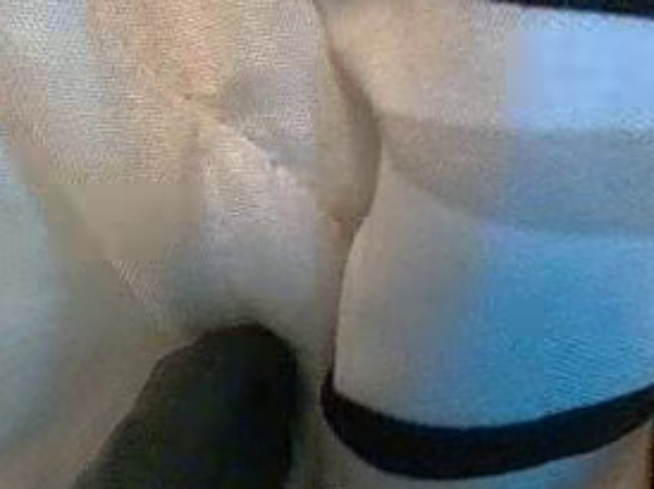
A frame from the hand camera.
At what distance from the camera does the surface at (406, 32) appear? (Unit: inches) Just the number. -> 2.9
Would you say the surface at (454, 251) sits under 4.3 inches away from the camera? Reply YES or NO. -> YES
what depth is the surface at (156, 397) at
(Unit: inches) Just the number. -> 3.3
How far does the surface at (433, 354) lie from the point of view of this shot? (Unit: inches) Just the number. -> 3.2
